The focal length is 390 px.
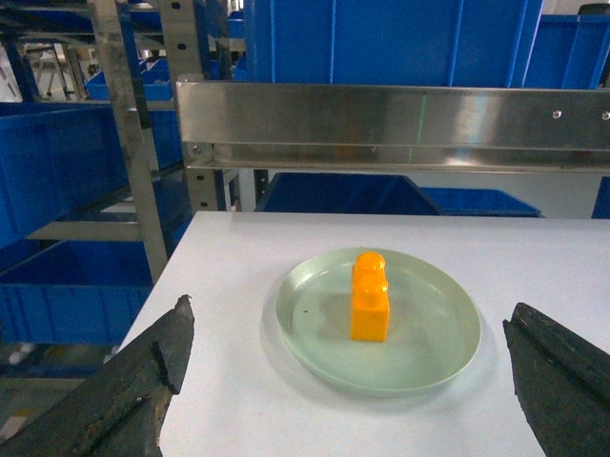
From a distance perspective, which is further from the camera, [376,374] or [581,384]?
[376,374]

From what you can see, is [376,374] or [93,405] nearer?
[93,405]

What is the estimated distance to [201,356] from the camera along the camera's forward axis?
1.055 ft

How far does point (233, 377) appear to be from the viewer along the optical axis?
30.4 centimetres

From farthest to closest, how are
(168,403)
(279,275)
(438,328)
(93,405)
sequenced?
(279,275) → (438,328) → (168,403) → (93,405)

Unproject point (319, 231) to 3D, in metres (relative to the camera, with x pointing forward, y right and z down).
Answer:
(0.502, 0.004, -0.006)

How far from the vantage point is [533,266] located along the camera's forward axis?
1.454ft

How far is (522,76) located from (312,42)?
0.239 m

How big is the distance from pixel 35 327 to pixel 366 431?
3.303 feet

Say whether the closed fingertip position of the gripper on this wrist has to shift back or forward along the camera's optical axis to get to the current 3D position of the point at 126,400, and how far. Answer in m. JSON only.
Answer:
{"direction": "back", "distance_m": 0.028}

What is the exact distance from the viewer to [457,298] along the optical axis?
36.5cm

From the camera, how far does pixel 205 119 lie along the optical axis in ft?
1.506

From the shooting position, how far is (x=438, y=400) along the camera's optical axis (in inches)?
11.37

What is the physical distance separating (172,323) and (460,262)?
410mm

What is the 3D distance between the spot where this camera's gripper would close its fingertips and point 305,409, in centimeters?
21.0

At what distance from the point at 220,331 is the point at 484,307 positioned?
251mm

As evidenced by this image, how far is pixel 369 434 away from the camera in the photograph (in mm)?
267

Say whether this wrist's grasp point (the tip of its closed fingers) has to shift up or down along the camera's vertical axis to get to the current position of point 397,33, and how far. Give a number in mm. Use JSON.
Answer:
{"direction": "up", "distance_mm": 241}

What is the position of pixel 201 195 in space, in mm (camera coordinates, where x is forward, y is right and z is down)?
(650, -193, -69)

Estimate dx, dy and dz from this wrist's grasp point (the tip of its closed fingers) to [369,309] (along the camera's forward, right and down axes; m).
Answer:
(0.213, 0.034, 0.037)

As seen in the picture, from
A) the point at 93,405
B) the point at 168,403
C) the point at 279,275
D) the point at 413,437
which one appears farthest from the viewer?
the point at 279,275

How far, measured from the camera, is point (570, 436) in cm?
8.0

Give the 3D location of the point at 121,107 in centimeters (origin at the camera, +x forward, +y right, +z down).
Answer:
(56.3, -28.5, -18.9)

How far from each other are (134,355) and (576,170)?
1.848 ft

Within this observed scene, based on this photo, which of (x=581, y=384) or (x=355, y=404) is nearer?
(x=581, y=384)

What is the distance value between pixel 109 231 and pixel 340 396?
1.793 ft

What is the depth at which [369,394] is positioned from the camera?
288 millimetres
